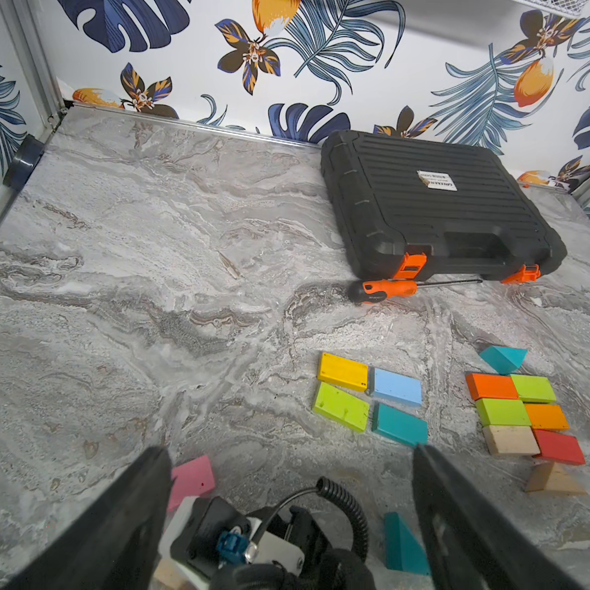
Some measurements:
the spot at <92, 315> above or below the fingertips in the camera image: above
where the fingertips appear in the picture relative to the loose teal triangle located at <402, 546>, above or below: above
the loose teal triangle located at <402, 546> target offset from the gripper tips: 0.101 m to the right, 0.254 m down, 0.104 m forward
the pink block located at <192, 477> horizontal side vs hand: left
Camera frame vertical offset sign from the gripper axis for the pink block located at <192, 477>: down
